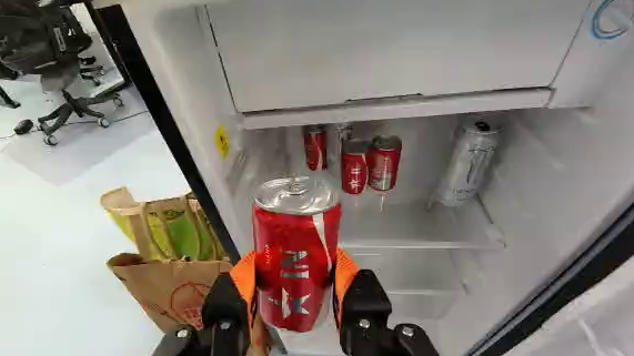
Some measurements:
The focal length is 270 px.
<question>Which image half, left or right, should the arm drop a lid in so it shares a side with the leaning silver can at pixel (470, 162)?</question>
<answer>Right</answer>
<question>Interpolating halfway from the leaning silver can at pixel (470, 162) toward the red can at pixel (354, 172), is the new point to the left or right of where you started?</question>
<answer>Left</answer>
